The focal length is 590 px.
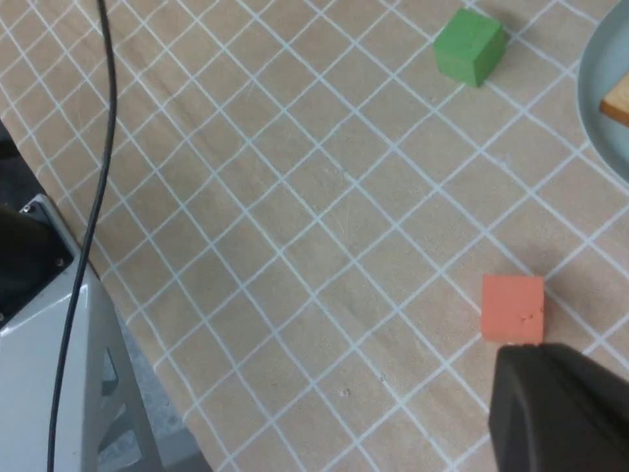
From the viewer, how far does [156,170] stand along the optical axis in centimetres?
52.5

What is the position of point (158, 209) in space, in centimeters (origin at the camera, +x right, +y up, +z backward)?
(-13.5, 2.3, -51.2)

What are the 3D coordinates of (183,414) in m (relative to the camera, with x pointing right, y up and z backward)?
(-0.098, -0.134, -0.442)

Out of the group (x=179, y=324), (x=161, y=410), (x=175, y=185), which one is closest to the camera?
(x=179, y=324)

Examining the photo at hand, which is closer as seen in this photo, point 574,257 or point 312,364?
point 574,257

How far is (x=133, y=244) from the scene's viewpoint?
50.8cm

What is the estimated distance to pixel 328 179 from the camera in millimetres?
464

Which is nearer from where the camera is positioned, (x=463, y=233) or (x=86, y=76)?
(x=463, y=233)

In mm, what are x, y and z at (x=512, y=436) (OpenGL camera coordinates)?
(30, -31, -91)

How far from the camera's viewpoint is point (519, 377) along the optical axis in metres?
0.095

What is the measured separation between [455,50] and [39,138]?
0.407 meters

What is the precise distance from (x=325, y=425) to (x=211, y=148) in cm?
25.1

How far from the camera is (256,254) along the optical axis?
0.465 meters

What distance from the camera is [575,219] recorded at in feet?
1.286

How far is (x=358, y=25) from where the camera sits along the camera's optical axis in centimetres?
50.1

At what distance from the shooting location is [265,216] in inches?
18.63

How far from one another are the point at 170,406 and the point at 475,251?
322mm

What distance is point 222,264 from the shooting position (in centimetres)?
47.2

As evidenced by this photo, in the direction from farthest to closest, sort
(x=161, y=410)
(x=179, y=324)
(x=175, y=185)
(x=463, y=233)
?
1. (x=161, y=410)
2. (x=175, y=185)
3. (x=179, y=324)
4. (x=463, y=233)

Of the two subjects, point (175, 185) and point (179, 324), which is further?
point (175, 185)

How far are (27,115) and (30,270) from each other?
193 millimetres

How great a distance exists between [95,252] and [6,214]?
0.077 metres

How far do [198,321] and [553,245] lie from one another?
0.264 m
